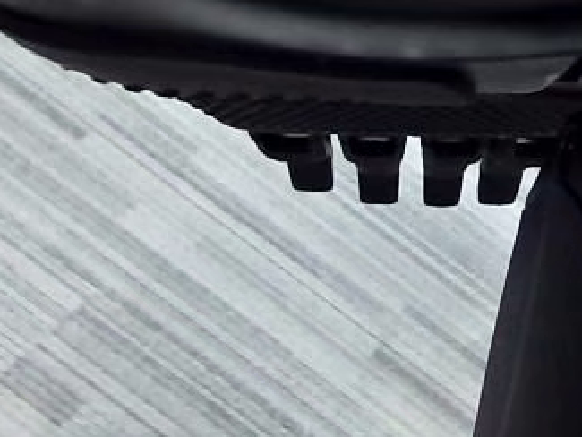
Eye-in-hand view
how far away is the spot at (557, 68) from the camera in this shot
(in millimetres)
52 mm
Assess if the spot at (303, 206) is at a larger distance from the camera than the spot at (185, 83). Reply YES or NO.
YES
How far from the camera would you say the spot at (61, 58) is in millimetres?
72 mm
Estimate the camera's range to the spot at (530, 319). (in millimetres)
63 mm
What's the camera depth reading for the spot at (282, 101) in millimetres?
74 mm
Estimate the true distance between the spot at (303, 206) and the spot at (547, 94). (in millimetres)
682 mm
What's the range from the camera to the spot at (547, 94) in millimetres?
60 mm
